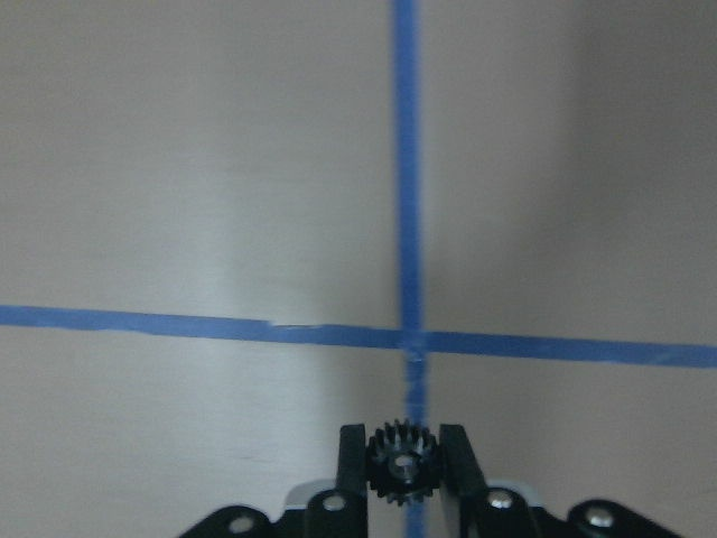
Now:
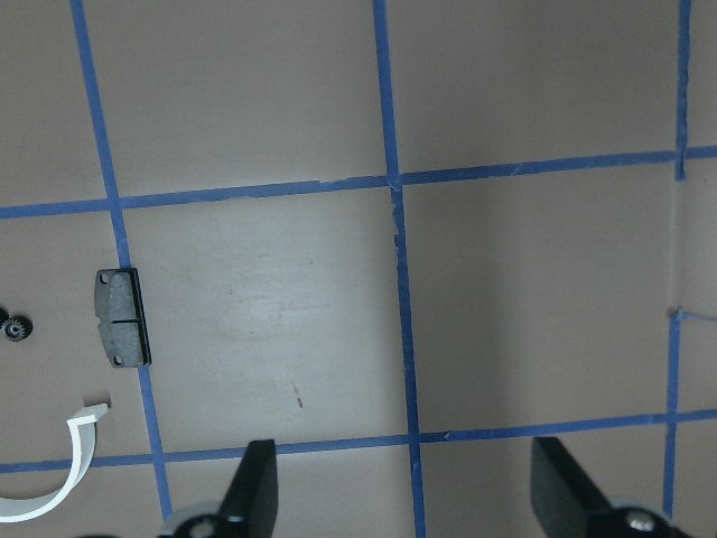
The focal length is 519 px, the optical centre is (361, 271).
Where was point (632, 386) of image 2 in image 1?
out of view
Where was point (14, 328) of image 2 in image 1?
out of view
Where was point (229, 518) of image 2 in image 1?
on the gripper
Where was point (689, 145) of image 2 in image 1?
out of view
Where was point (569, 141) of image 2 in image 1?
out of view
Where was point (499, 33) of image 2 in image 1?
out of view
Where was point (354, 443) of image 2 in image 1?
out of view
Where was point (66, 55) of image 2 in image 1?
out of view
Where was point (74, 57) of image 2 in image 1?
out of view
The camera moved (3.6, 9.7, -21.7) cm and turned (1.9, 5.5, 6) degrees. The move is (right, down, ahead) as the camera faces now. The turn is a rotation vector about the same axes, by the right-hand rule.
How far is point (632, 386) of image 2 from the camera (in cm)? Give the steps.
In image 1: out of view, so can't triangulate
Depth ≈ 48.6 cm
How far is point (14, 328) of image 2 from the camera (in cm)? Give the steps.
In image 1: out of view, so can't triangulate
Depth ≈ 45.8 cm
